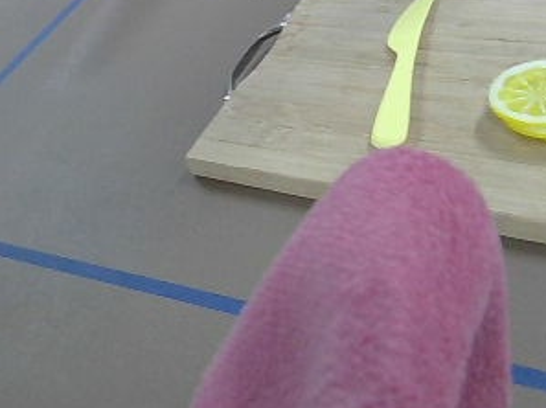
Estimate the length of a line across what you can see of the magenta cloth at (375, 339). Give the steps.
True span ~ 5.8 cm
Edge pixels: (227, 339), (506, 339)
Apparent span = 506 - 227 = 279 px
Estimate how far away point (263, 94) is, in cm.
58.8
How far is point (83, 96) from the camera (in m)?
0.674
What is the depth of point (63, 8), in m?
0.804
